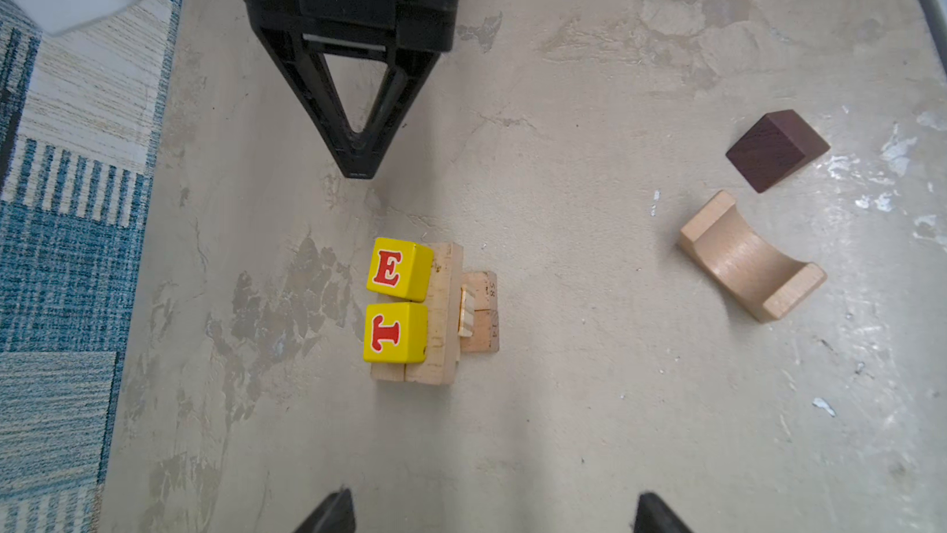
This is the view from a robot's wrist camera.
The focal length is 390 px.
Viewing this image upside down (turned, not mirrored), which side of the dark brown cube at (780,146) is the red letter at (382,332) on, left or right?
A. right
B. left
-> A
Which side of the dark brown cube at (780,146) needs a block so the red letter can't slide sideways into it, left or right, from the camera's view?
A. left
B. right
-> A
